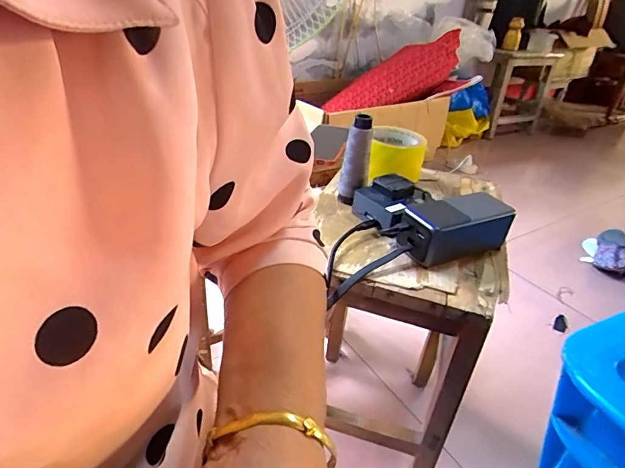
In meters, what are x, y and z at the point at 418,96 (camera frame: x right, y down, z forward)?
(0.443, -0.572, 1.756)

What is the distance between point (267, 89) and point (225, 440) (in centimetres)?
15.5

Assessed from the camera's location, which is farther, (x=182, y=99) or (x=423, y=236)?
(x=423, y=236)

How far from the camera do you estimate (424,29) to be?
2303mm

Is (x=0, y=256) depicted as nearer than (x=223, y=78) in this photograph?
Yes

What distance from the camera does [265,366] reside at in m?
0.200

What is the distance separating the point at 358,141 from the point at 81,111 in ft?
1.366

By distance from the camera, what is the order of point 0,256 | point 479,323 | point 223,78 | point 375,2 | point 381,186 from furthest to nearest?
1. point 375,2
2. point 381,186
3. point 479,323
4. point 223,78
5. point 0,256

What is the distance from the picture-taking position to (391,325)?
90.5 cm

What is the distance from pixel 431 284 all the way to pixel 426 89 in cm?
156.6

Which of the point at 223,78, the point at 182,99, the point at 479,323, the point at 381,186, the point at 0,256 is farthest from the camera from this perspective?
the point at 381,186

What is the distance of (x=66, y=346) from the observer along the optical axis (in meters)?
0.130

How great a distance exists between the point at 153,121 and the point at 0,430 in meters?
0.102

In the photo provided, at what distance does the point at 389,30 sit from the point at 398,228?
222.1 cm

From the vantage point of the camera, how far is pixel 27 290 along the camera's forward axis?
0.410 ft

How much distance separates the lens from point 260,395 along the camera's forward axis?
0.601 ft

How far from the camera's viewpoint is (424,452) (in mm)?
529

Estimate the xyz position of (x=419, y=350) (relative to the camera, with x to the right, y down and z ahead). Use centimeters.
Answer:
(21.7, 23.6, 85.9)

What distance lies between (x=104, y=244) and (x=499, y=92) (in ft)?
8.433

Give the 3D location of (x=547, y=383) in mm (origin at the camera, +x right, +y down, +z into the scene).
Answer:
(553, 351, 997)

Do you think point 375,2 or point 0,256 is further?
point 375,2

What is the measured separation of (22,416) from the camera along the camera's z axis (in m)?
0.125

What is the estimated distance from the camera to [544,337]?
1.025m
